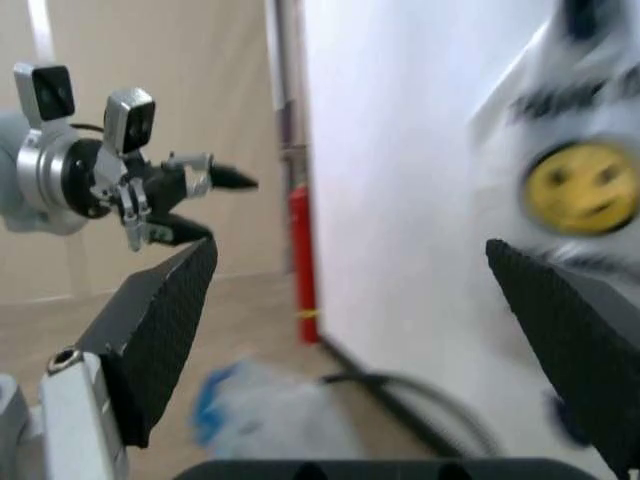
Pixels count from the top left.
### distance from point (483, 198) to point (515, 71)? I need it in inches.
~6 inches

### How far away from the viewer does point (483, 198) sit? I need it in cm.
~54 centimeters

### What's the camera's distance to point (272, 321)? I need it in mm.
~1379 millimeters

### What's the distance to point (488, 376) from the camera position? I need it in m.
~0.58 meters

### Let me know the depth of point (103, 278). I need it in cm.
~207 centimeters

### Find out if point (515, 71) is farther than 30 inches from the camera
No

